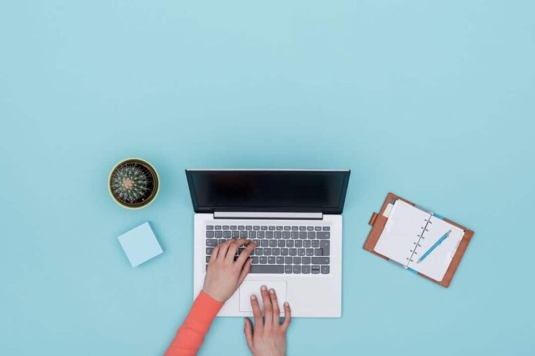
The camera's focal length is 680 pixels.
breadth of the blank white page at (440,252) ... 0.3 ft
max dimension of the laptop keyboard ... 0.9 ft
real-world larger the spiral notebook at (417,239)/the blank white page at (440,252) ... the spiral notebook
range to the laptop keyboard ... 4.9 ft
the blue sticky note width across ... 0.3 ft
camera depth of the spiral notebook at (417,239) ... 5.0 ft
